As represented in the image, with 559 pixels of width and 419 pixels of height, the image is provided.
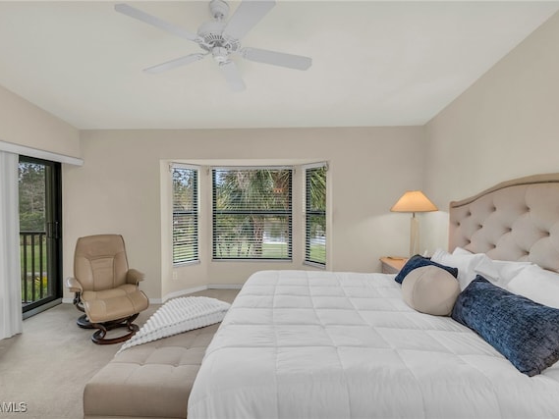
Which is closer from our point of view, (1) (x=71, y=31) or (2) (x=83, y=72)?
(1) (x=71, y=31)

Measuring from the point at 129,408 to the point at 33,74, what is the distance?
278 centimetres

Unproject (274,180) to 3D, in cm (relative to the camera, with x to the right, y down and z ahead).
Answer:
(-8, -48, 446)

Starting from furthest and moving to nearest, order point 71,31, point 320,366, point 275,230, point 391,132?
point 275,230 → point 391,132 → point 71,31 → point 320,366

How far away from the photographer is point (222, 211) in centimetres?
447

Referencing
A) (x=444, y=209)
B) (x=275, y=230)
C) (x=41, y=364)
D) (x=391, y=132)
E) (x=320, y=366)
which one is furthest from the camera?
(x=275, y=230)

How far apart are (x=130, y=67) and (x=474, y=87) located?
3.00 meters

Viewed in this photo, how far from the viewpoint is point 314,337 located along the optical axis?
4.54ft

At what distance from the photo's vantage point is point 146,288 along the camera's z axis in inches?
150

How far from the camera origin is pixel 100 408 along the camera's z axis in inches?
52.0

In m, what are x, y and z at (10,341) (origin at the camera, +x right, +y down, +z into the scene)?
(-2.68, 1.32, 2.67)

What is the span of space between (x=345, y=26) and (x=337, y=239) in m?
2.57

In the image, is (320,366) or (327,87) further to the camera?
(327,87)

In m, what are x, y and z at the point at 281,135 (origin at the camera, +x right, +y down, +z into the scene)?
(0.02, -1.01, 3.77)

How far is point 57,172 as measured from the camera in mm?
3740

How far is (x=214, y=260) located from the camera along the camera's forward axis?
4444mm

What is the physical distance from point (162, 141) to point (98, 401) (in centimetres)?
318

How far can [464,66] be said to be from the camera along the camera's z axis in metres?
2.27

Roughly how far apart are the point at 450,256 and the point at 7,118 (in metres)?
4.27

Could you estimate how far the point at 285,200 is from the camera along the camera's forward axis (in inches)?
176

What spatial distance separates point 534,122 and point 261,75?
2014 mm

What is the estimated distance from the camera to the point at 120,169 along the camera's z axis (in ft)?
12.3

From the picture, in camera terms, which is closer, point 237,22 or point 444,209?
point 237,22
